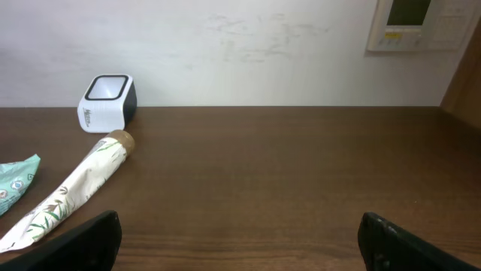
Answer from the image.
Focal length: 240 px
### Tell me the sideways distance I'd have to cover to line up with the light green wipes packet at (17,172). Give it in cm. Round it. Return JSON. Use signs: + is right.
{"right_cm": -31}

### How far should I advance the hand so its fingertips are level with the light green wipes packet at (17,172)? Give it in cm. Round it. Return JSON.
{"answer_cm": 21}

